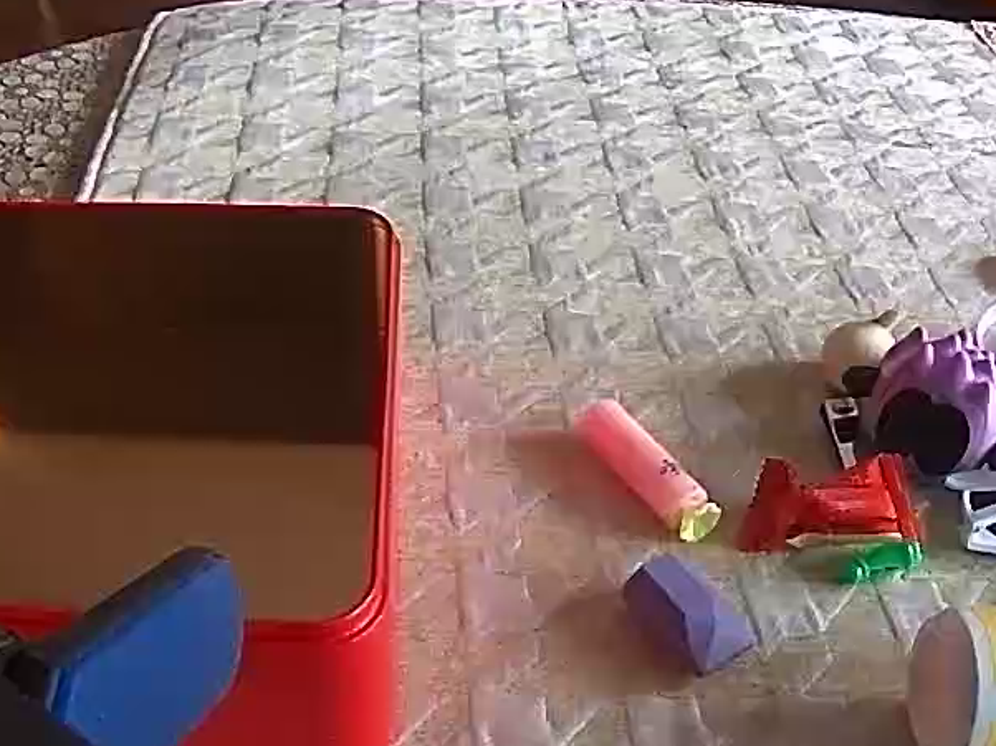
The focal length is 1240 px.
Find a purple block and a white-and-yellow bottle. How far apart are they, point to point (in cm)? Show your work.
Purple block: at (689, 612), depth ≈ 34.4 cm
White-and-yellow bottle: at (985, 685), depth ≈ 29.7 cm
Offset across the image ≈ 7.5 cm
Depth offset = 34.4 - 29.7 = 4.7 cm
Distance = sqrt(offset across the image^2 + depth offset^2) = sqrt(7.5^2 + 4.7^2) = 8.9 cm
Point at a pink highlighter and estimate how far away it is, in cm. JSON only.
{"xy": [644, 465], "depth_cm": 39.8}
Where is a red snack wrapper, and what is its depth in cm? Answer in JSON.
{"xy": [828, 505], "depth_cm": 37.8}
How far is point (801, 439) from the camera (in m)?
0.438
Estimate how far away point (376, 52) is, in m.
0.637
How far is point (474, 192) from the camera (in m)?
0.550
